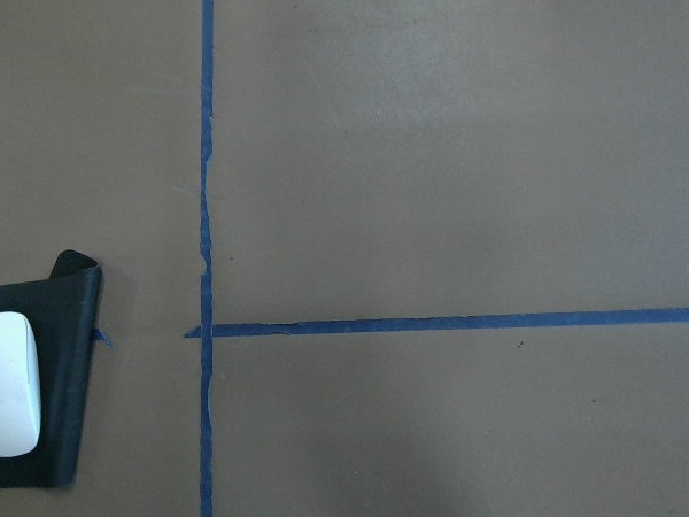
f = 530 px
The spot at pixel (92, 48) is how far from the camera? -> About 46.0 cm.
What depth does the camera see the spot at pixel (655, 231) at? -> About 39.3 cm.
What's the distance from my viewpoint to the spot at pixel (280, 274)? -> About 42.2 cm.
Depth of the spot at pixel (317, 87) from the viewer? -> About 43.3 cm.
